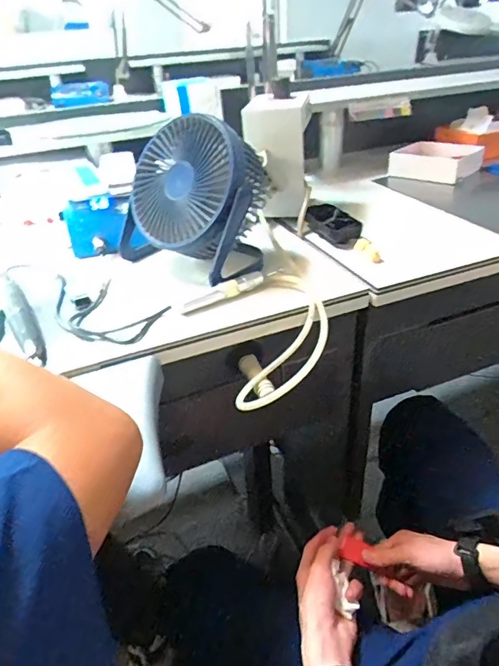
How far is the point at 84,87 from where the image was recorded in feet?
6.32

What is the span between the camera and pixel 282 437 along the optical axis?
918mm

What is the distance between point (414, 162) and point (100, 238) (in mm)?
608

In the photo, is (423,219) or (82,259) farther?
(423,219)

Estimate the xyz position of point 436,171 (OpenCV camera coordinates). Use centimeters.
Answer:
(36.5, -31.6, 94.1)

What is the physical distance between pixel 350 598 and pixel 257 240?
20.21 inches

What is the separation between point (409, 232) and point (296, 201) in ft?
0.74

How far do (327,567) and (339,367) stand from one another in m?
0.34

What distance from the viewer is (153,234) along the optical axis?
59.4 cm

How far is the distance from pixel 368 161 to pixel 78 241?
2.202 ft

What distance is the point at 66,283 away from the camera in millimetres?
605

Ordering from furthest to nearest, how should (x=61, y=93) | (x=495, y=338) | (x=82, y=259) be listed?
(x=61, y=93) > (x=495, y=338) > (x=82, y=259)

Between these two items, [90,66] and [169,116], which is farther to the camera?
[90,66]

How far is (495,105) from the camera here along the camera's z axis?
1.14 m

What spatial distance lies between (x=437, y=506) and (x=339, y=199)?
98.8 centimetres

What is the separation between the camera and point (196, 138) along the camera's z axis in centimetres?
57.0

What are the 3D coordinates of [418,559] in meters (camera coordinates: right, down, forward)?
(0.209, 0.278, 0.592)

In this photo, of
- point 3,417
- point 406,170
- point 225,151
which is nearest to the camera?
point 3,417

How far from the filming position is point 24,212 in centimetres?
75.1

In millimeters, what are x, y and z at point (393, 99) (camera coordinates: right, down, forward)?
(288, -467, 961)

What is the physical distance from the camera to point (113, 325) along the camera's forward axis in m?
0.57

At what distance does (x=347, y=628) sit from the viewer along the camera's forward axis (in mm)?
536
